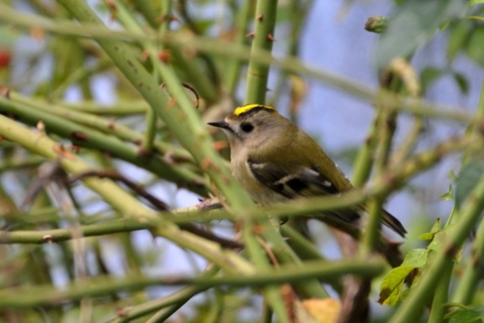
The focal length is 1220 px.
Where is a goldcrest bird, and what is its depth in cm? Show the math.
Location: (286, 164)
Edges: (214, 122), (403, 235)
Size in the image = √((403 - 214)² + (235 - 122)²) = 220 px
Real size ≈ 8.3 cm
Depth = focal length · real size / size in the image = 1220 · 8.3 / 220 = 46.0 cm
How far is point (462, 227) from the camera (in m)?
0.262
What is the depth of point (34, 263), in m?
0.464
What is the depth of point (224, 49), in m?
0.270
